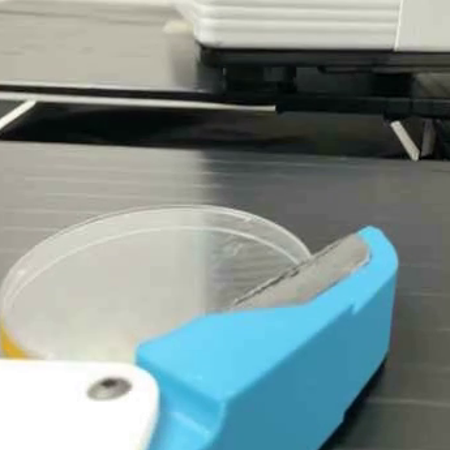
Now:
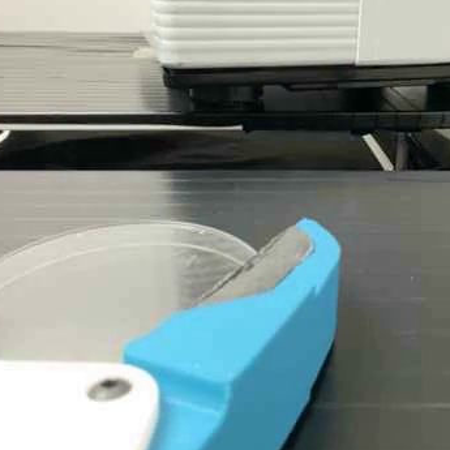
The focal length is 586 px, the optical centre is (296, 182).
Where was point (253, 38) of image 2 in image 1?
[292, 20]
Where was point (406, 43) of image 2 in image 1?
[446, 31]
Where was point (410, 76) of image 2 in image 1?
[446, 63]
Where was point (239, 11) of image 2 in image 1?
out of view
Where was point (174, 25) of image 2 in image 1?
[213, 4]
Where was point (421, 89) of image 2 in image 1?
out of view
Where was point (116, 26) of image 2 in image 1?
out of view
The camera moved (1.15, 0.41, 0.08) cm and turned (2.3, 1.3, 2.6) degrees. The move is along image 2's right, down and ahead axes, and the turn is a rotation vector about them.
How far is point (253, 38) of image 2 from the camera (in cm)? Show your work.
Same point in image 1: (292, 20)
Lens distortion: small
Without the rotation = (292, 20) rotated by (-2.3, -1.3, -2.6) degrees = (272, 46)
Parallax in x = 272 - 253 = 19 px
Pixels from centre = 272 - 296 = -24 px
Depth = (focal length · move right - pixels from centre · move ahead) / parallax = (586 · 1.15 - (-24) · 0.08) / 19 = (673.9 - (-1.92)) / 19 = 675.82 / 19 = 35.6 cm
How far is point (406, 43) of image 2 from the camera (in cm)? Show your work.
Same point in image 1: (446, 31)
Lens distortion: small
Without the rotation = (446, 31) rotated by (-2.3, -1.3, -2.6) degrees = (424, 50)
Parallax in x = 424 - 406 = 18 px
Pixels from centre = 424 - 296 = 128 px
Depth = (focal length · move right - pixels from centre · move ahead) / parallax = (586 · 1.15 - 128 · 0.08) / 18 = (673.9 - 10.24) / 18 = 663.66 / 18 = 36.9 cm
